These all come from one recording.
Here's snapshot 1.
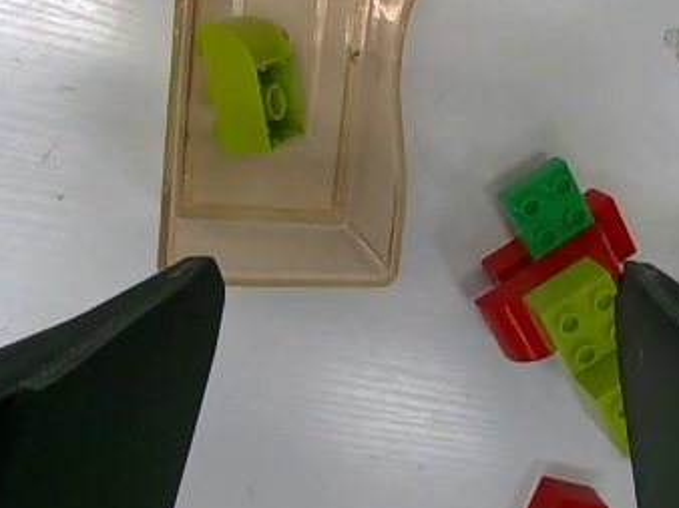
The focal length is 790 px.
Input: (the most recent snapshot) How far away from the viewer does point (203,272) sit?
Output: ~14.7 centimeters.
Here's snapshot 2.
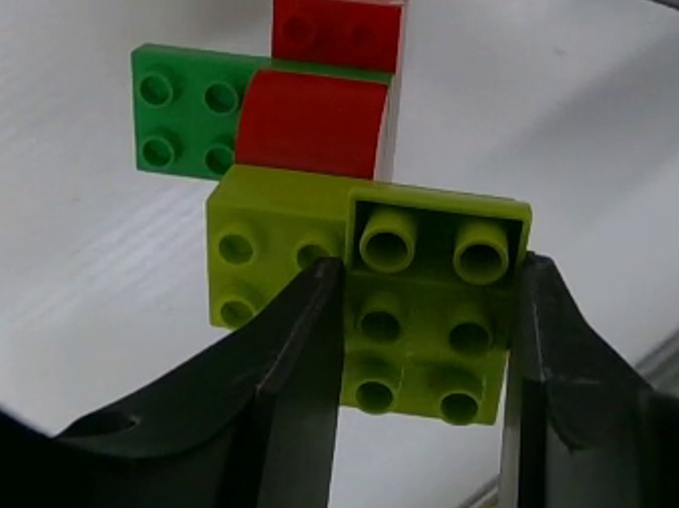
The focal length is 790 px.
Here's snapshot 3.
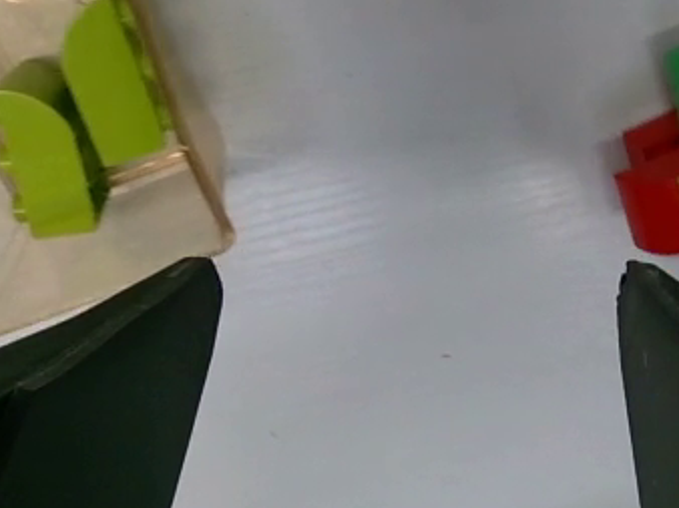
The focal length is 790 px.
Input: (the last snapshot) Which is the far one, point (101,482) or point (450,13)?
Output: Point (450,13).
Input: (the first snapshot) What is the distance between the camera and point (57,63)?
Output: ~29.7 centimeters.
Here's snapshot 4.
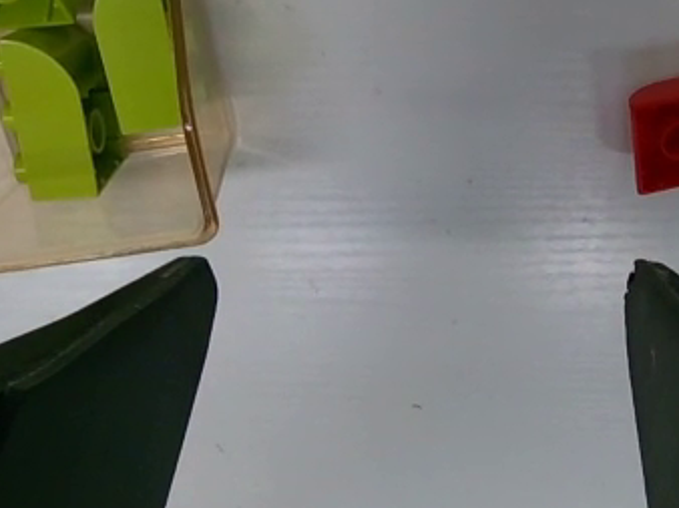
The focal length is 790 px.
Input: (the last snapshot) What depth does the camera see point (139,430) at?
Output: ~12.3 centimeters.
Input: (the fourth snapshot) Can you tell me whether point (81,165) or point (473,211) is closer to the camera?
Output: Point (81,165).
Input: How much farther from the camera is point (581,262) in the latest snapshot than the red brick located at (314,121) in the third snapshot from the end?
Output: 11.2 centimeters.
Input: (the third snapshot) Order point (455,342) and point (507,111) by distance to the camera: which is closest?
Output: Point (507,111).
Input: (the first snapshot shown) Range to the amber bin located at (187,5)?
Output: ~29.6 centimeters.
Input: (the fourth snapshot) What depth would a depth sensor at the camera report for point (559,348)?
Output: ~30.2 centimeters.
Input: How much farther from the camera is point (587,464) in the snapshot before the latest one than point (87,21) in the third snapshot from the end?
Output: 11.8 centimeters.
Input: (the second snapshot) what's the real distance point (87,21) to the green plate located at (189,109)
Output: ~8.6 centimeters.
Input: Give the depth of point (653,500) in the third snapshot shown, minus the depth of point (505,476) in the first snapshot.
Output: -27.8 centimeters.
